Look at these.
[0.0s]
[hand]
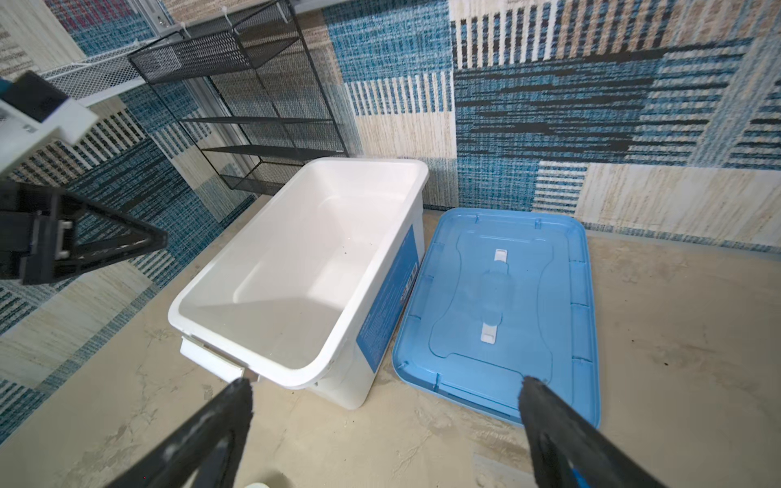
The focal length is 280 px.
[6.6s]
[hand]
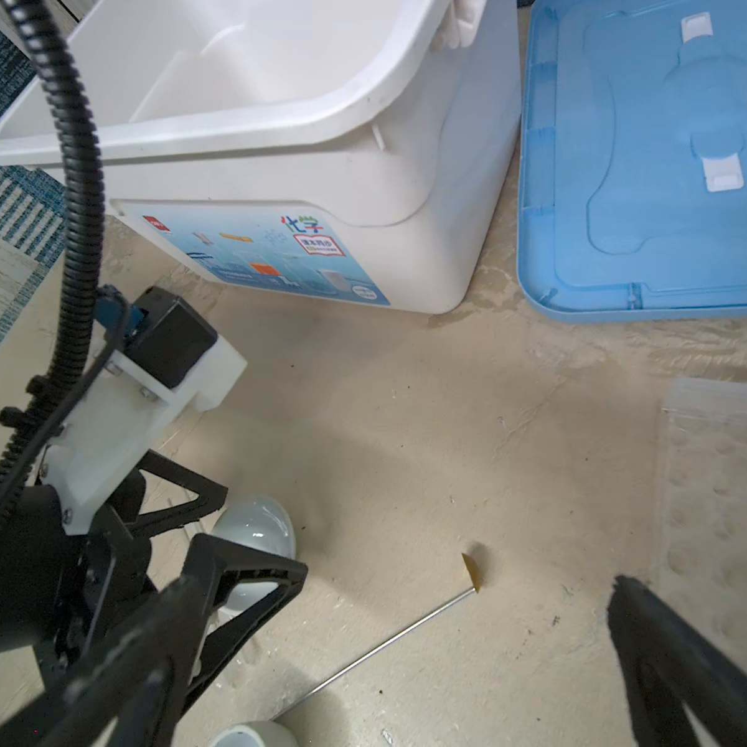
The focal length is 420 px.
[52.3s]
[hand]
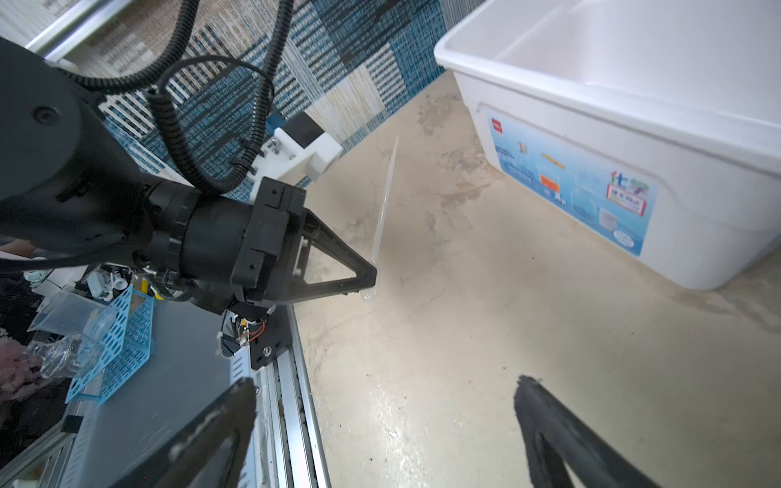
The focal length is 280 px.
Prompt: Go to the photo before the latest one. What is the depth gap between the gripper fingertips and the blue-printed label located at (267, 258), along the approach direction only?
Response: About 0.234 metres

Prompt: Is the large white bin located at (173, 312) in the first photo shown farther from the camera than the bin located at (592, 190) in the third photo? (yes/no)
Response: Yes

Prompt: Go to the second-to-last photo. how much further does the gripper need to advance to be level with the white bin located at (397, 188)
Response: About 0.146 metres

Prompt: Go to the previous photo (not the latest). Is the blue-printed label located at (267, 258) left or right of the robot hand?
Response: Left

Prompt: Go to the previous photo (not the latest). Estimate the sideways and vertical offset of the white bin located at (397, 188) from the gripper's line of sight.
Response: Left: 0.001 metres, then up: 0.070 metres

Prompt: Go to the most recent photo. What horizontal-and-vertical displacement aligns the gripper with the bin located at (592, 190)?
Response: Right: 0.184 metres, then up: 0.016 metres

